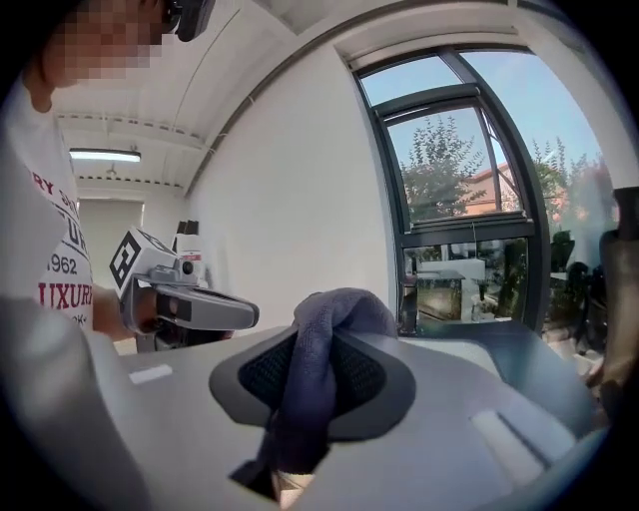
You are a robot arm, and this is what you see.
<question>The faucet at 408,300: more than 20 centimeters from the lens or not? Return a boolean.</question>
<answer>true</answer>
<question>Quick one: depth of the spot at 273,182?</question>
<answer>Roughly 92.7 centimeters from the viewpoint.</answer>
<question>Along the viewing direction, how far away is the cloth at 312,370?</question>
<answer>The cloth at 312,370 sits about 8.2 centimeters away.</answer>
<question>Compute the norm of the vector from the cloth at 312,370 to the faucet at 408,300.</question>
<answer>approx 44.2 centimeters</answer>
<question>Range to the spot at 312,143?</question>
<answer>Its depth is about 72.4 centimeters.</answer>
<question>What distance is the spot at 250,294 from the camera at?</question>
<answer>Roughly 114.9 centimeters.</answer>
